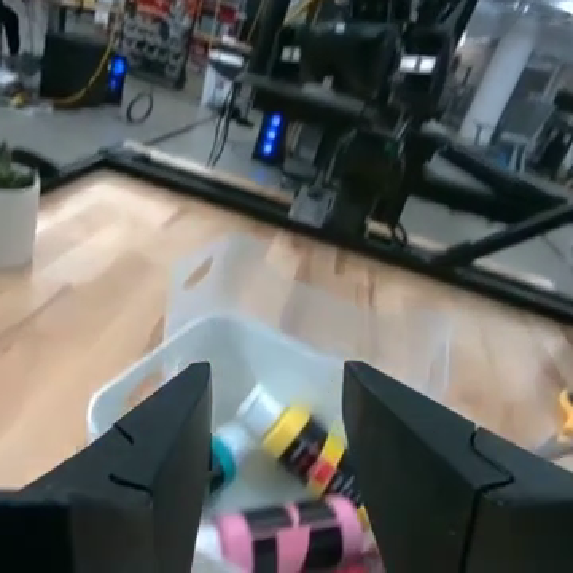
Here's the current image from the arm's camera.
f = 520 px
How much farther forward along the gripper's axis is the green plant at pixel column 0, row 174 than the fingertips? 33.9 cm
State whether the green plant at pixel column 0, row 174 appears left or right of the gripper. left
